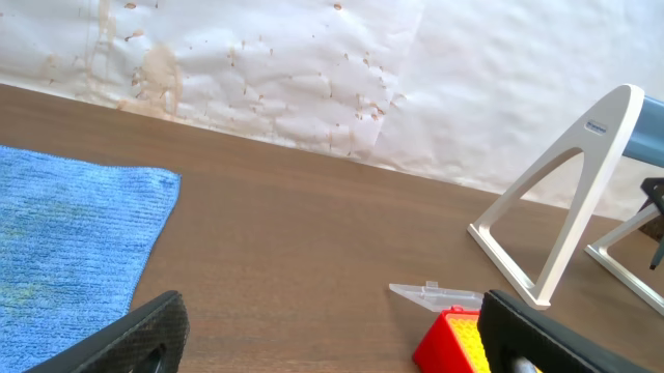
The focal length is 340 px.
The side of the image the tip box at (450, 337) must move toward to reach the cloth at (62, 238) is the left.
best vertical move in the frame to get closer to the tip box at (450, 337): down
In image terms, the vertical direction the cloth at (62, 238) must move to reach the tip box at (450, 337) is down.
